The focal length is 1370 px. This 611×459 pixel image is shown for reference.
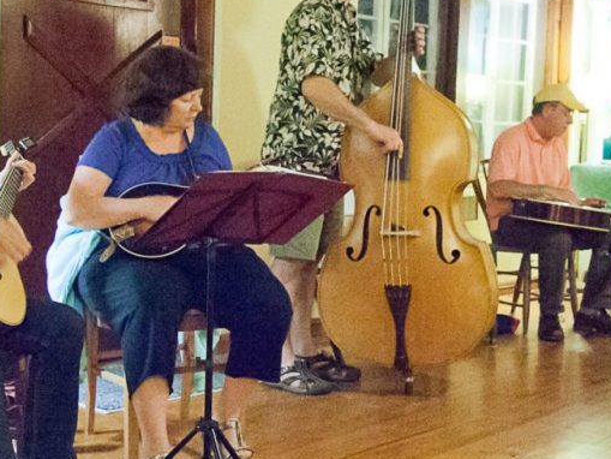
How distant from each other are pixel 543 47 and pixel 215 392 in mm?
4110

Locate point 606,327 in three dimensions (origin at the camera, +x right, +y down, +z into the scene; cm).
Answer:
(143, 46, 641)

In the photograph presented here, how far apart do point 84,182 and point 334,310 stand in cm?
130

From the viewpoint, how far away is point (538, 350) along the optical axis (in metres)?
5.98

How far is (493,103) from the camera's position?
308 inches

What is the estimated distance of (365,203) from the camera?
14.8ft

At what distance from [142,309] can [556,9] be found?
17.8 ft

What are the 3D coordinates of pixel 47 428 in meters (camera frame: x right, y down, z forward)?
(-0.63, 0.49, 3.44)

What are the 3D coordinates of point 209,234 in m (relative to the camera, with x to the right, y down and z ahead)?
(-0.22, 0.01, 3.21)

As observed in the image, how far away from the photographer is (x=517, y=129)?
20.3ft

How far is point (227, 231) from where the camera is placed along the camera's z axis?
3.21 m

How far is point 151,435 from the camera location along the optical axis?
3564mm

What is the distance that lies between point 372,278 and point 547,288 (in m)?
1.91

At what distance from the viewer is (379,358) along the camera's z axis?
4.73 meters

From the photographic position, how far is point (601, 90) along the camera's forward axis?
8.60 m

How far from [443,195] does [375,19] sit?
7.81ft

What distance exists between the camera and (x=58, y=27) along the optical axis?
16.8ft

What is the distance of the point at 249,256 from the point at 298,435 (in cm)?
73
